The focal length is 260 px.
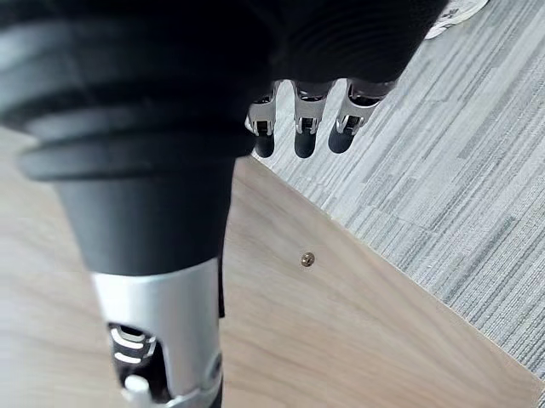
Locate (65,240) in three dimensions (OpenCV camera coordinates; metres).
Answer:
(-0.086, 0.012, 0.108)

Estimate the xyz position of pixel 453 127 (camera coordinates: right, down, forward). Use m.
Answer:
(0.615, -0.278, 0.842)

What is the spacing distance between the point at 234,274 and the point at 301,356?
7.9cm

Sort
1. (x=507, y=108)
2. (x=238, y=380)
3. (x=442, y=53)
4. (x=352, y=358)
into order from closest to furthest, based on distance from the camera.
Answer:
1. (x=238, y=380)
2. (x=352, y=358)
3. (x=507, y=108)
4. (x=442, y=53)

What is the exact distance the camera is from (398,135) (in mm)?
1002

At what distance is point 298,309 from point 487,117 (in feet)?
3.161

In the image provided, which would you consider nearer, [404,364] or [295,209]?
[295,209]

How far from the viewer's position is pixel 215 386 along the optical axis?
0.238 feet

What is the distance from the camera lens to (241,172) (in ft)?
0.448

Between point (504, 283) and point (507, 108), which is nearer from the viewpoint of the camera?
point (504, 283)

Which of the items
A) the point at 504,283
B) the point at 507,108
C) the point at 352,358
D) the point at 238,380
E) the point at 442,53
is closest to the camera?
the point at 238,380

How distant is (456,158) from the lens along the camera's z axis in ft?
2.588

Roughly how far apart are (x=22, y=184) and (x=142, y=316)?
8.9cm

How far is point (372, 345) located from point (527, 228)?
654 mm

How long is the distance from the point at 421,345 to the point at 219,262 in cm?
24.3

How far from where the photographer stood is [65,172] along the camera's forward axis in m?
0.048

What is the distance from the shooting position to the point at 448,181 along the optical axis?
0.775 metres

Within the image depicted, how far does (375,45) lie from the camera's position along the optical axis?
0.065 metres

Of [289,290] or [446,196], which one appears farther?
[446,196]

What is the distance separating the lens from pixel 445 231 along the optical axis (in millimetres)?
715

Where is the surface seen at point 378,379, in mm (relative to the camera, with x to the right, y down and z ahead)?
(91, 137, 207)

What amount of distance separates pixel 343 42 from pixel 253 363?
0.540ft

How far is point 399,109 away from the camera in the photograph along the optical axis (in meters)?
1.056
